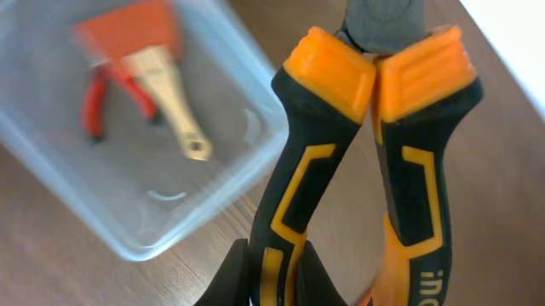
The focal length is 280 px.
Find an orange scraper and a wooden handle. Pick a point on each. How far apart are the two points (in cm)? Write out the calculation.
Orange scraper: at (131, 36), depth ≈ 29.5 cm
Wooden handle: at (150, 63), depth ≈ 29.1 cm
Gap across the image ≈ 3.7 cm
Depth gap = 29.5 - 29.1 = 0.4 cm
Distance = √(gap across the image² + depth gap²) = √(3.7² + 0.4²) = 3.7 cm
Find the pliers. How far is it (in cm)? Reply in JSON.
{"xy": [419, 80], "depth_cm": 6.0}
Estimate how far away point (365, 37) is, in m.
0.06
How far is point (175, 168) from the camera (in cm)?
31.4
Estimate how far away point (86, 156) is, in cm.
29.9
